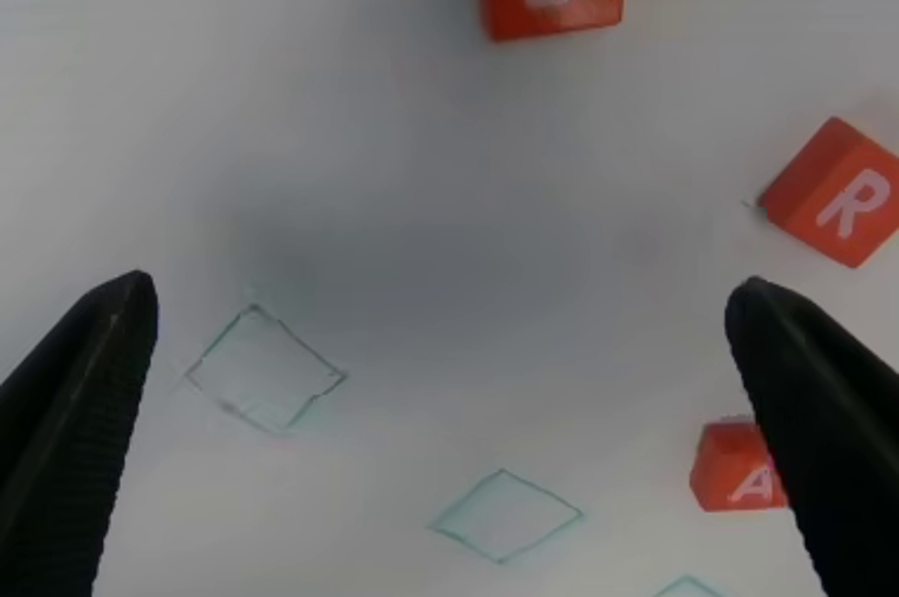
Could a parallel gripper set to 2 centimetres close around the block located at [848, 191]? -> No
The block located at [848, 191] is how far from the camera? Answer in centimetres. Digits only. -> 19.4
